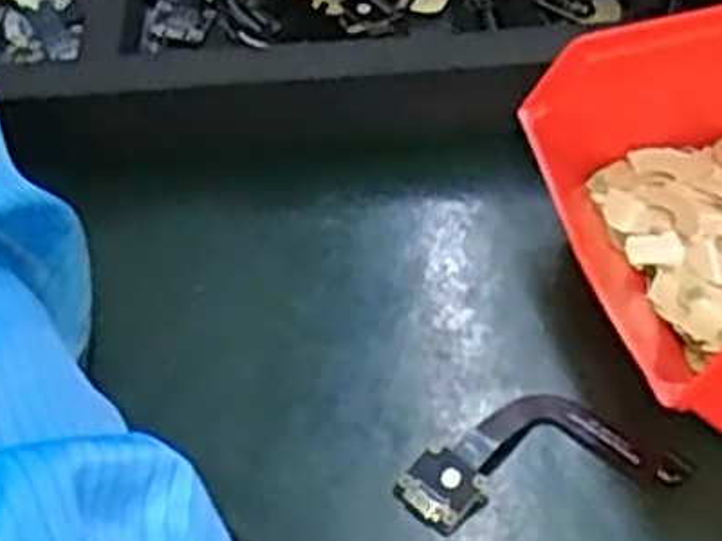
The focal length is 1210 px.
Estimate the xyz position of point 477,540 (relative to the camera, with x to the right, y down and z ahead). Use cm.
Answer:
(3.2, 7.2, 33.0)

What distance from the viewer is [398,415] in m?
0.353

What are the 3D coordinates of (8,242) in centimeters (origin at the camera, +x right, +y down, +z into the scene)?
(-9.7, -0.8, 34.4)

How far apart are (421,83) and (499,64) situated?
0.027 m

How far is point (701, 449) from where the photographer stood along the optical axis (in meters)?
0.339

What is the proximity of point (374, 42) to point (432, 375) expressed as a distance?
131 mm

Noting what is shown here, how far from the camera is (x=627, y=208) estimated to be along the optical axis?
381 mm

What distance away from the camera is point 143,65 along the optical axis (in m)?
0.442

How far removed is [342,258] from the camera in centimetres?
39.9

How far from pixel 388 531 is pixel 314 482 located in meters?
0.025

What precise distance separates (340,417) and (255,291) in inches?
2.44

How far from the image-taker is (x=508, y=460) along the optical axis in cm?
34.1

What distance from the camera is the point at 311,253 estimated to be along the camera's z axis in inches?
16.01

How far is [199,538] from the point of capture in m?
0.280

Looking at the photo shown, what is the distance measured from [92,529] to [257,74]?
0.694ft

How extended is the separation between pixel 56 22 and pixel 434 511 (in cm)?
24.9

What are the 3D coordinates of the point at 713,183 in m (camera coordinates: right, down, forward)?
(0.114, -0.028, 0.383)

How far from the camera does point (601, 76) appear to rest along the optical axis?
373 mm
